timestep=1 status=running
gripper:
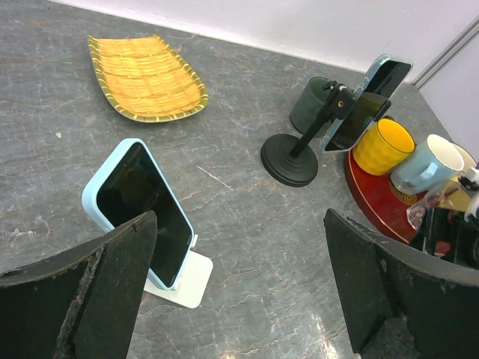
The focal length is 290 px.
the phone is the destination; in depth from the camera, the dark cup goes closer
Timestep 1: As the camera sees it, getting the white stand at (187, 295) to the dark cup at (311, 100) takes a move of 19.4 cm to the right, 28.6 cm up and 19.2 cm forward.
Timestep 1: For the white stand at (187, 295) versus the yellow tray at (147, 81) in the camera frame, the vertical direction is down.
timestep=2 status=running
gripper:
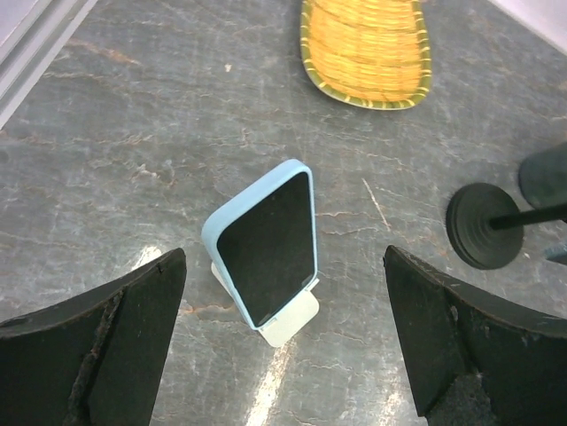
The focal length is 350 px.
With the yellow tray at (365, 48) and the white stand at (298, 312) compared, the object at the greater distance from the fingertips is the yellow tray.
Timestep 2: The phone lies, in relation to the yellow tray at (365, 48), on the left side of it in the image.
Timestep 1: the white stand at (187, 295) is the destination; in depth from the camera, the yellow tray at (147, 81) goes closer
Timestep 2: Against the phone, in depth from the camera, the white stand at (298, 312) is farther.
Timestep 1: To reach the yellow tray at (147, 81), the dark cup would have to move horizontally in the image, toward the left.
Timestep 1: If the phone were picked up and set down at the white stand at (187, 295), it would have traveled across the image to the left.
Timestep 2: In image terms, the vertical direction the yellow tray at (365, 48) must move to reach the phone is down.
